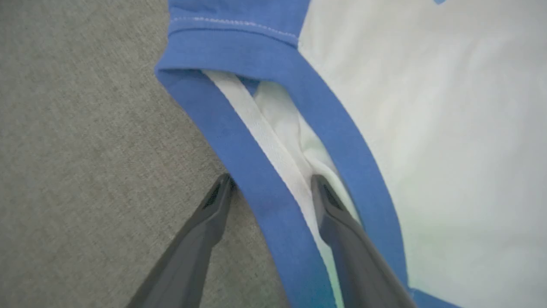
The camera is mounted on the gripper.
**Question:** What's the depth to the spot at column 158, row 275?
1. 34 millimeters
2. 59 millimeters
3. 12 millimeters
4. 20 millimeters
**Answer:** 2. 59 millimeters

**Question:** For the log: distance between the spot at column 42, row 198 and the spot at column 337, row 230?
1. 214 millimeters
2. 376 millimeters
3. 122 millimeters
4. 660 millimeters
**Answer:** 3. 122 millimeters

**Question:** How far does the camera sit from the spot at column 339, row 210?
1. 83 millimeters
2. 120 millimeters
**Answer:** 1. 83 millimeters

**Question:** Quick one: depth of the spot at column 42, row 198?
1. 32 millimeters
2. 20 millimeters
3. 85 millimeters
4. 52 millimeters
**Answer:** 3. 85 millimeters

**Question:** What is the distance between the camera and the spot at column 60, row 64?
1. 92 millimeters
2. 49 millimeters
**Answer:** 1. 92 millimeters

**Question:** Find the distance between the spot at column 38, row 29 and the camera.
1. 143 millimeters
2. 91 millimeters
**Answer:** 2. 91 millimeters

